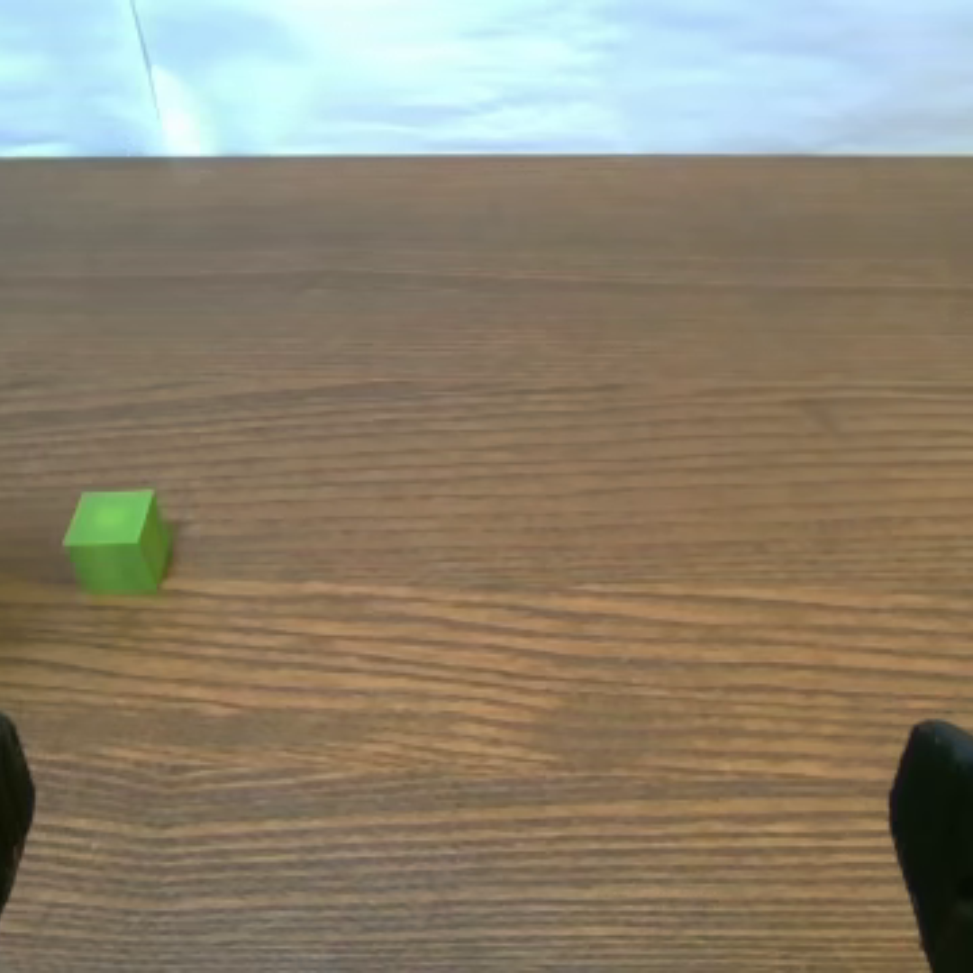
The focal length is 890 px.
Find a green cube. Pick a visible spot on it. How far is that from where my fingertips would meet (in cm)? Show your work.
Where the fingertips would meet: at (458, 767), depth ≈ 9.9 cm
Green cube: at (114, 536), depth ≈ 30.9 cm
Ahead = object depth - fingertip depth = 30.9 - 9.9 = 21.0 cm
Right of the fingertips ≈ -11.9 cm
Down from the fingertips ≈ -1.6 cm
Straight-line distance = √(ahead² + right² + down²) = √(21.0² + (-11.9)² + (-1.6)²) = 24.2 cm
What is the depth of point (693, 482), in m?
0.358
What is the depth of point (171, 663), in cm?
29.4
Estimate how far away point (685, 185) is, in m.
0.557
